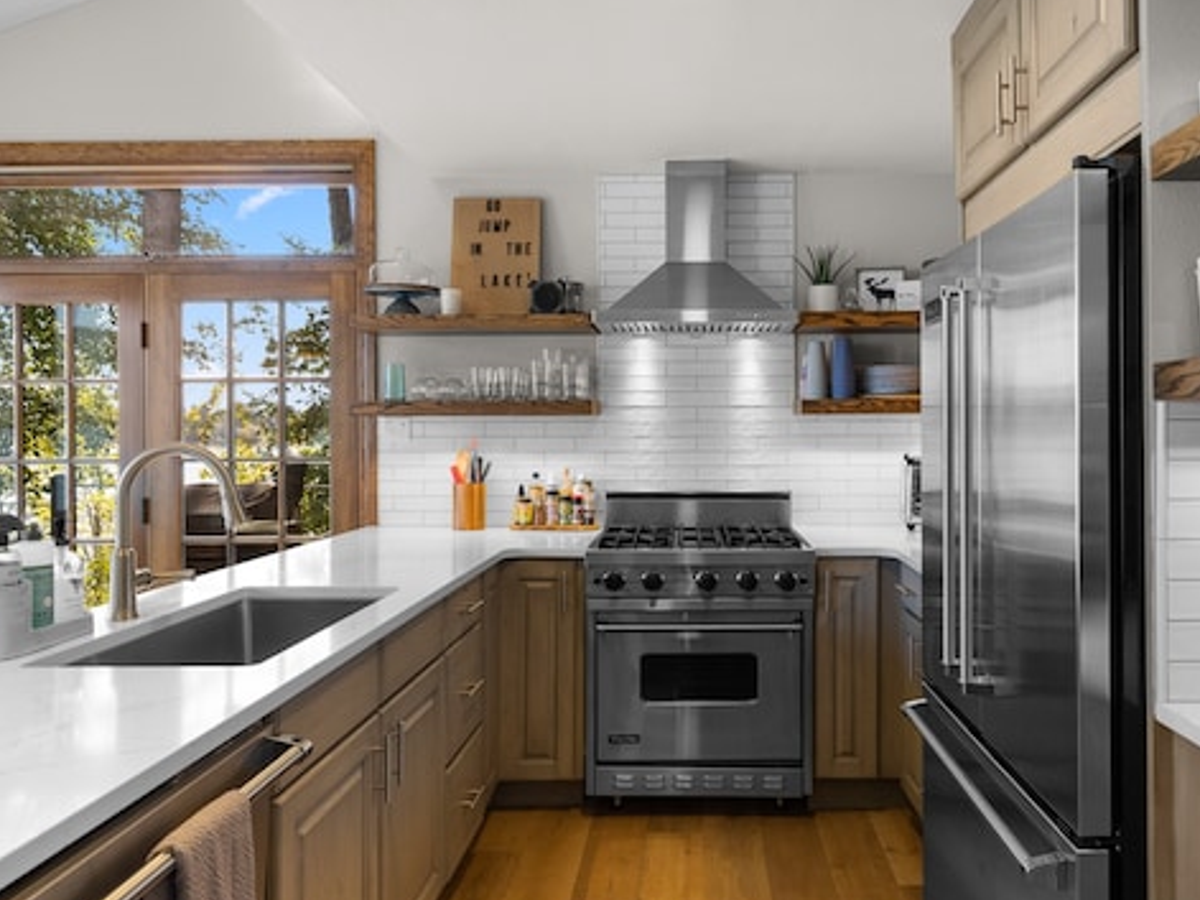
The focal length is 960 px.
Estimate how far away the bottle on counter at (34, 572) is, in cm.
178.9
